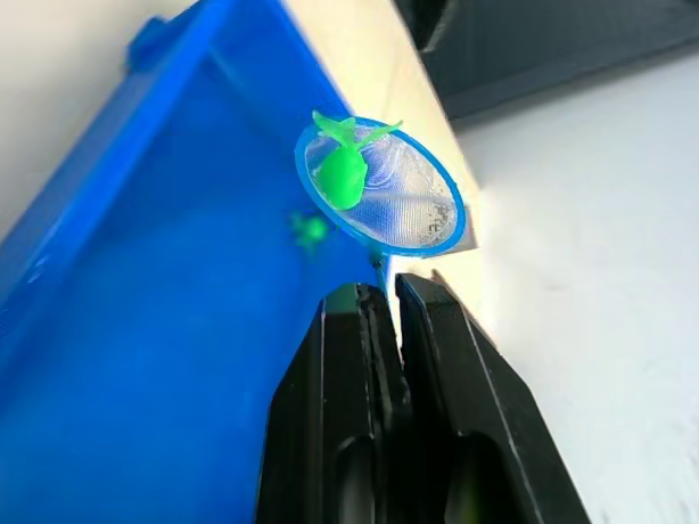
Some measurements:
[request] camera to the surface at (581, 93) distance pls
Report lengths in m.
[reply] approximately 0.893 metres
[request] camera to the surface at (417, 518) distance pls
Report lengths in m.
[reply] approximately 0.062 metres
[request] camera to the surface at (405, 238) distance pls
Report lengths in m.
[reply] approximately 0.176 metres
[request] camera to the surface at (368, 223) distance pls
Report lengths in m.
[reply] approximately 0.176 metres
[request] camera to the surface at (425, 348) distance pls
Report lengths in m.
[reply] approximately 0.068 metres
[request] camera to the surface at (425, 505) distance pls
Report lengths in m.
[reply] approximately 0.062 metres
